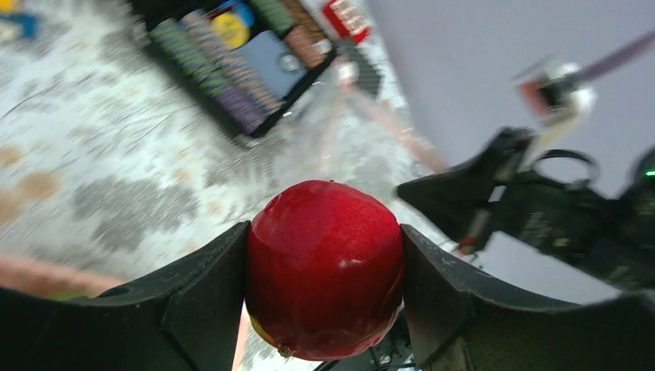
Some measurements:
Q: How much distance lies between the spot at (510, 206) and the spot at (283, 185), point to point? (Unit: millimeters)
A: 340 mm
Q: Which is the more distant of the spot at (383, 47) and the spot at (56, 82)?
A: The spot at (383, 47)
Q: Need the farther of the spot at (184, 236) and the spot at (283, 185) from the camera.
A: The spot at (283, 185)
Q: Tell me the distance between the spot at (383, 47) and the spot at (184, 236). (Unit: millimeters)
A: 623 mm
